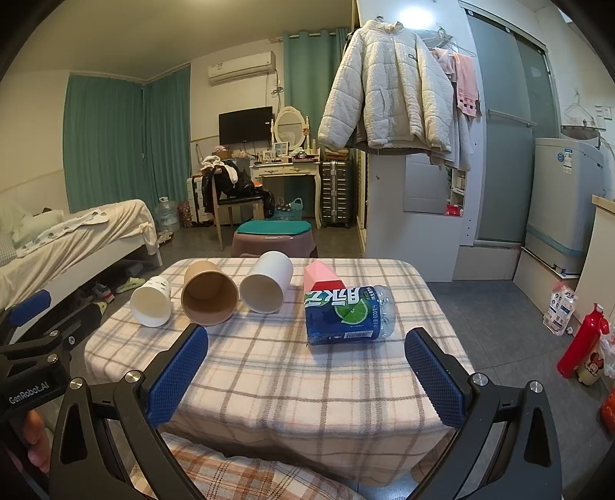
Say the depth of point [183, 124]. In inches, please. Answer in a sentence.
The range from the camera to point [183, 124] is 105.9 in.
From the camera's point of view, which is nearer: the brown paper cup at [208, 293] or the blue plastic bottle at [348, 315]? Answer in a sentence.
Between the brown paper cup at [208, 293] and the blue plastic bottle at [348, 315], the one closer to the camera is the blue plastic bottle.
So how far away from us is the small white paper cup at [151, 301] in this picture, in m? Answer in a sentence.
The small white paper cup at [151, 301] appears at a camera distance of 0.309 m.
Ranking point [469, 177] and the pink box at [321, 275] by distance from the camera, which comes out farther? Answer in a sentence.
Seen from the camera, of point [469, 177] and the pink box at [321, 275] the further one is point [469, 177].
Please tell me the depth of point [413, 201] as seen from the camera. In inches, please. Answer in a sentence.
Relative to the camera, point [413, 201] sits at a depth of 51.3 in.
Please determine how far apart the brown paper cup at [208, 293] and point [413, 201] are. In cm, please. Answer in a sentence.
The direct distance between the brown paper cup at [208, 293] and point [413, 201] works out to 129.2 cm.
